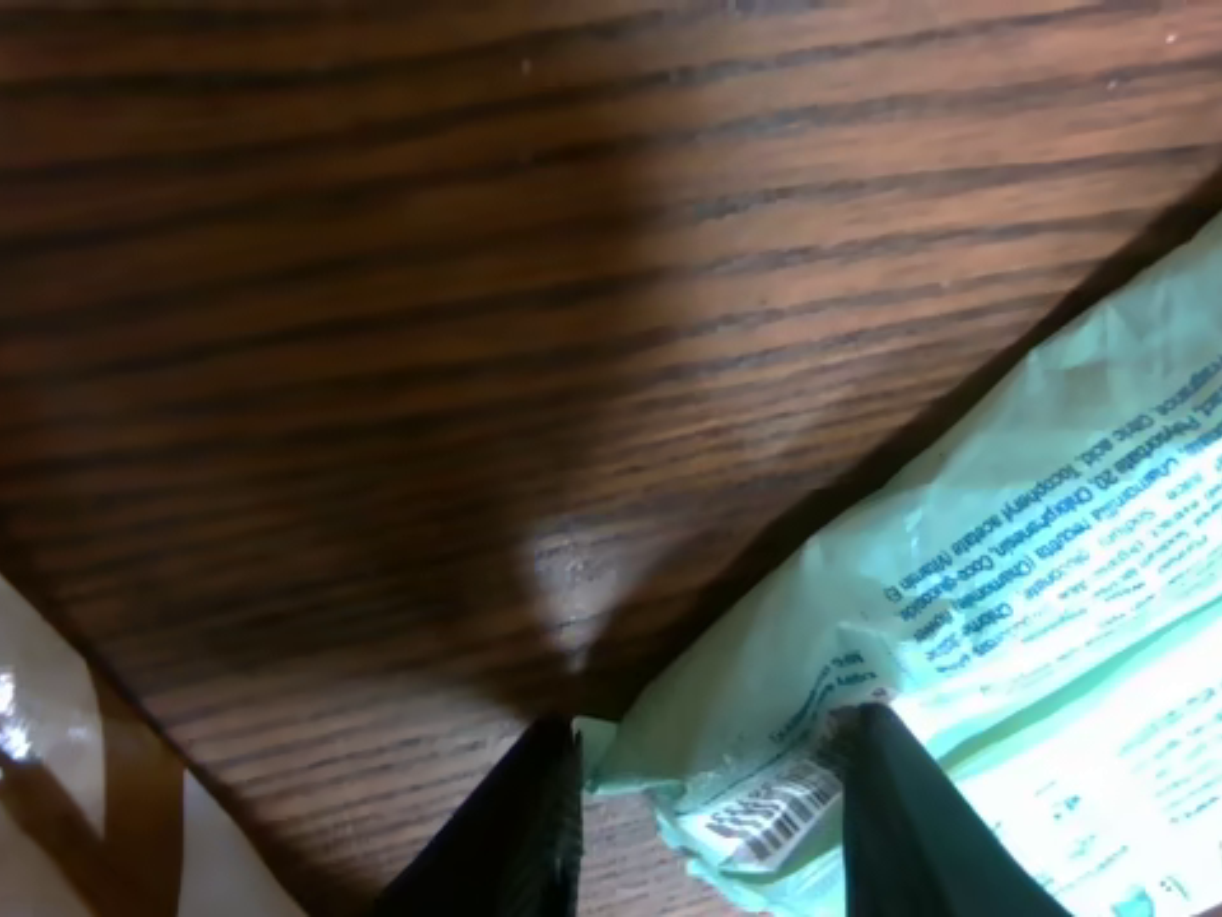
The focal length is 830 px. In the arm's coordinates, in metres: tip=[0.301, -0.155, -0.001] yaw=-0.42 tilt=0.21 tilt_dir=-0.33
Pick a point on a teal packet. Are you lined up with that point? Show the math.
Teal packet: at (1159, 597)
Spot straight below the gripper: (692, 753)
Error right in the picture ≈ 0.048 m
Error up in the picture ≈ 0.023 m
Picture right, in the arm's axes = (cos(yaw), sin(yaw)) = (cos(-0.42), sin(-0.42)) = (0.913, -0.408)
Picture up, in the arm's axes = (-sin(yaw), cos(yaw)) = (0.408, 0.913)
Move = error right · picture right + error up · picture up = 0.048 · (0.913, -0.408) + 0.023 · (0.408, 0.913) = (0.053, 0.001) m
Goal = tip + move = (0.301, -0.155) + (0.053, 0.001) = (0.354, -0.154) m
Length of the move = √(0.053² + 0.001²) = 0.053 m
Lined up (within 0.02 m)? 0.053 ≥ 0.02, so no
